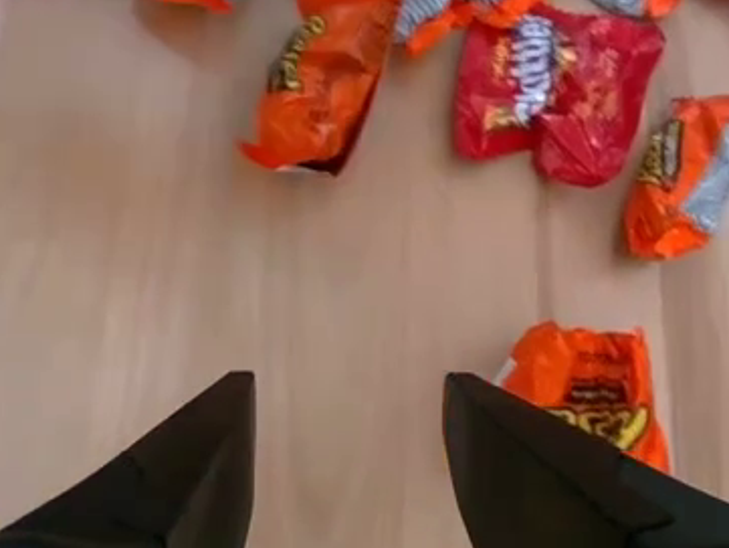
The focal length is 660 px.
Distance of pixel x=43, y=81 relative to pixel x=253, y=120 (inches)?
Approximately 2.7 in.
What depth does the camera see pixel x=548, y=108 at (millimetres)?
Approximately 234 mm.
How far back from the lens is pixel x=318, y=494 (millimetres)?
Approximately 190 mm.
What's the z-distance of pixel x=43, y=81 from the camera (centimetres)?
Approximately 20.2 cm.
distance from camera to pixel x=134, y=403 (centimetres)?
Approximately 18.3 cm.
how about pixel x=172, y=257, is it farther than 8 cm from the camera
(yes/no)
Yes.
